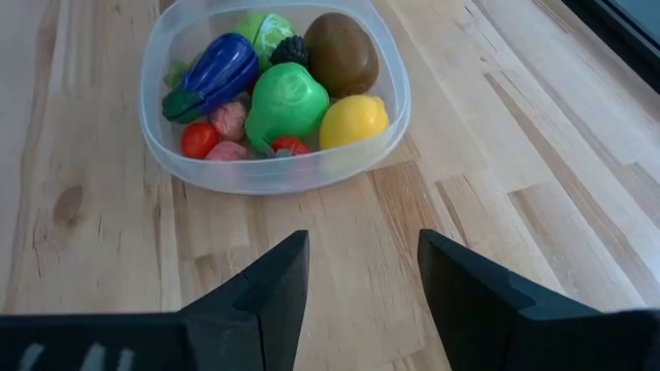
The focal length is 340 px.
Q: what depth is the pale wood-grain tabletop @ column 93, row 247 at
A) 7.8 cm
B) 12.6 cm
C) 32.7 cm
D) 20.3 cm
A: D
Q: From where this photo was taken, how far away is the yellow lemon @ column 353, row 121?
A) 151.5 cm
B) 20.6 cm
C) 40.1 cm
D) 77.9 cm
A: B
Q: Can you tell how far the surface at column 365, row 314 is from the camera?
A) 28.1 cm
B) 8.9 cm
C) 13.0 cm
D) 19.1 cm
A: D
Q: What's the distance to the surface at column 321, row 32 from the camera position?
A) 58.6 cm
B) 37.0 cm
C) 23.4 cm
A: C
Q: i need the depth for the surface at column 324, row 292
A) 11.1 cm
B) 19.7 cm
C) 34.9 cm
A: B
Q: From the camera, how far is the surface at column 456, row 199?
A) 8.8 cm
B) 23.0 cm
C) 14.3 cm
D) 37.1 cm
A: B
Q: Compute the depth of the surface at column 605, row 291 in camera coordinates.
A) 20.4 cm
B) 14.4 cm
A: A
